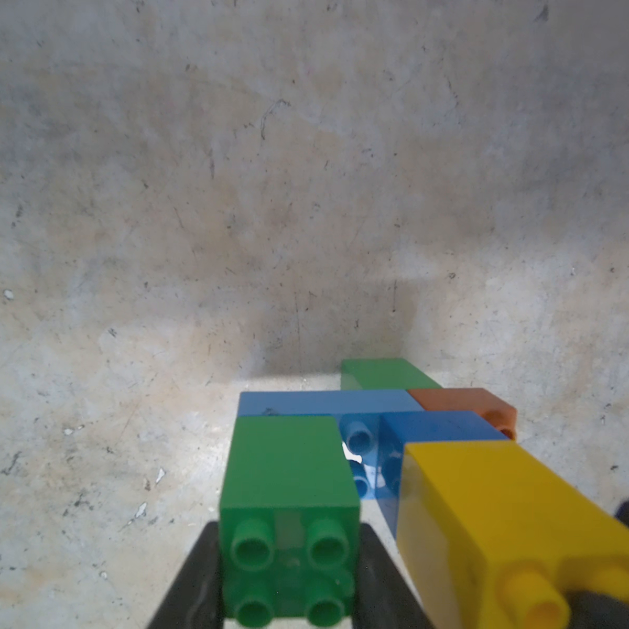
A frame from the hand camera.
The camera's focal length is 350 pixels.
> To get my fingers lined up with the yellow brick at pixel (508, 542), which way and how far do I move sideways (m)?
0.040 m right.
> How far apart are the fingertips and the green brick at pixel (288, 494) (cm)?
3.2 cm.
